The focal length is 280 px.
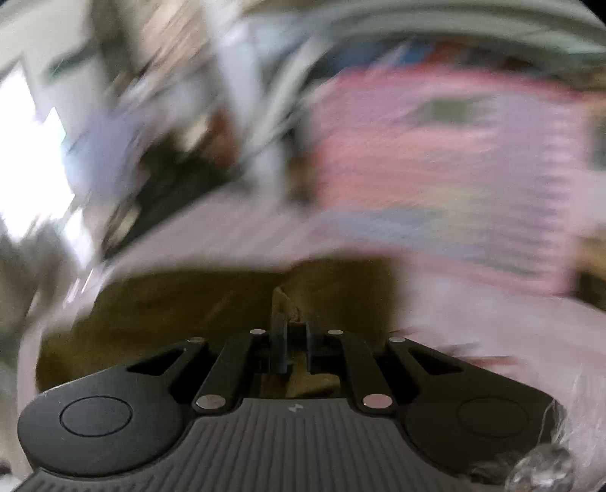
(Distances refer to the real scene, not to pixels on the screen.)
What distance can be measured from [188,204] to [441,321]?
0.516 m

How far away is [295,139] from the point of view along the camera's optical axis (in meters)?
0.461

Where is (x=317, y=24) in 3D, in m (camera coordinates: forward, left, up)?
(0.347, -0.037, 0.371)

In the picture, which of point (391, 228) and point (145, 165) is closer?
point (391, 228)

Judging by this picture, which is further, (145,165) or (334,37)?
(145,165)

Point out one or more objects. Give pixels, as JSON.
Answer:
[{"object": "olive garment", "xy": [227, 302]}]

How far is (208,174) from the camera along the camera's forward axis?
599 millimetres

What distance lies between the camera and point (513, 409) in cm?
4.3

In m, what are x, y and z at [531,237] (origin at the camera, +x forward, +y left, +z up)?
(0.201, -0.227, 0.015)

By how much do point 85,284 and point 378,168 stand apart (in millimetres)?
533

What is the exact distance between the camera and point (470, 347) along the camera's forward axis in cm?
19.0

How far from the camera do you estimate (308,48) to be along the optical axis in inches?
11.37

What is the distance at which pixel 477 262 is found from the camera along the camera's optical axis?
24.4 centimetres

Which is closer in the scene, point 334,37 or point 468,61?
point 468,61

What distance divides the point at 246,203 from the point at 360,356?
1.430 ft

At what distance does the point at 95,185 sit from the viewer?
52.4 centimetres

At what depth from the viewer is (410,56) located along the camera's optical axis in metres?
0.250

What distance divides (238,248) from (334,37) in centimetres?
34.0
